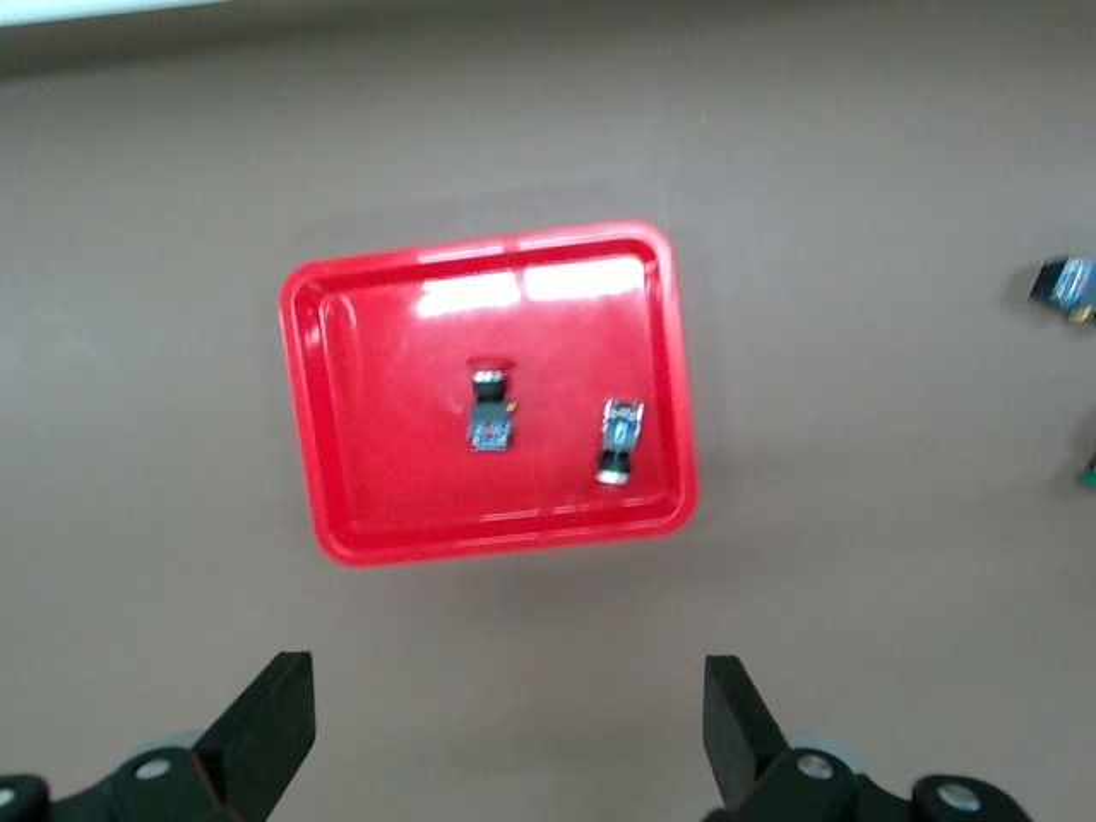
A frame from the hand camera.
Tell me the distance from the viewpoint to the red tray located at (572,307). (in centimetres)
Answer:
57.5 centimetres
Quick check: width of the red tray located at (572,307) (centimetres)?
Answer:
33.4 centimetres
